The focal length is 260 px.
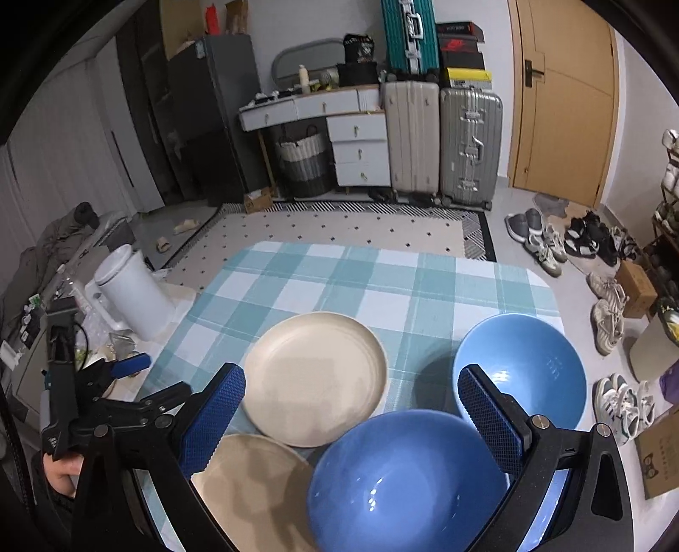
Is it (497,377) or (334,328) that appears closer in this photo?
(497,377)

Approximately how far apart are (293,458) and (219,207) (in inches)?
95.12

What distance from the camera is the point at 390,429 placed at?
9.13 inches

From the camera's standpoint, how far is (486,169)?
138.0 cm

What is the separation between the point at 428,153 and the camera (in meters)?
1.449

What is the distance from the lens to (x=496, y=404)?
78mm

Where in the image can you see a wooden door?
(560,98)

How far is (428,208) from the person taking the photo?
5.447 feet

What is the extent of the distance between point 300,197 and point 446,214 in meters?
1.157

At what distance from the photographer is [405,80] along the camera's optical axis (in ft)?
3.846

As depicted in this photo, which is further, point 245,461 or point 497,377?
point 497,377

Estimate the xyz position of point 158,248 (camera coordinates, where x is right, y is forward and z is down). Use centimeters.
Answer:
(-162.6, 172.2, -38.1)

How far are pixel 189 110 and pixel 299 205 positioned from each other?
1374mm

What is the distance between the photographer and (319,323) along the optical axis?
419mm

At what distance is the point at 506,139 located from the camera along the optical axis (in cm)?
157.1

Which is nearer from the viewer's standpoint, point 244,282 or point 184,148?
point 244,282

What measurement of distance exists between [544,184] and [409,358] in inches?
92.95

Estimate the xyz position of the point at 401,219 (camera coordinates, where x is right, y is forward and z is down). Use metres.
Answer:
(0.313, 1.593, -0.471)
